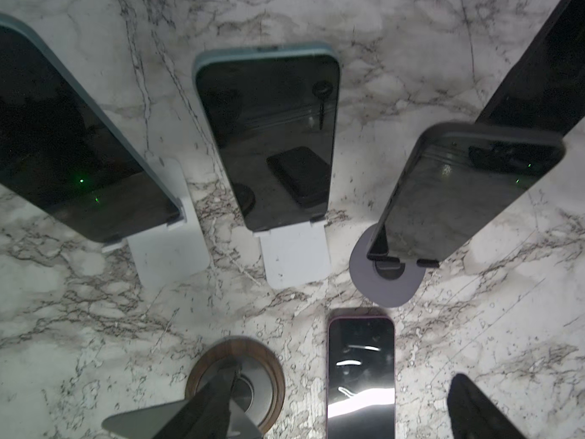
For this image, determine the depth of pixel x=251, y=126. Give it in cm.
Roughly 15.8 centimeters
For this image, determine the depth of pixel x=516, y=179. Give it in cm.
Roughly 13.0 centimeters
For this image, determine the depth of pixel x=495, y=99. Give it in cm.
Roughly 18.6 centimeters
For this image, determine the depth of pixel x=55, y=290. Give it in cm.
Roughly 29.9 centimeters
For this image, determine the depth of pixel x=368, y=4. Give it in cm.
Roughly 31.9 centimeters
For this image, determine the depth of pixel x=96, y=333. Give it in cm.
Roughly 29.5 centimeters
